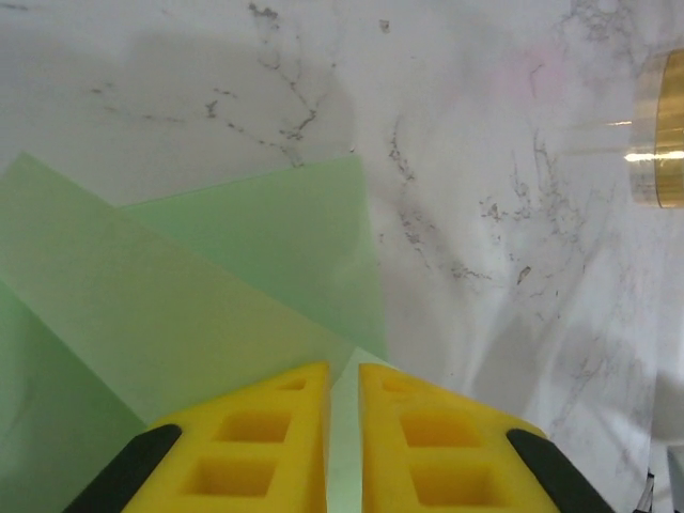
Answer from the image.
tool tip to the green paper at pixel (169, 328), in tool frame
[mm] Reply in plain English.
The displacement from the fingertips to the green paper at pixel (169, 328) in the end-effector frame is 31 mm to the left, 26 mm up and 12 mm back.
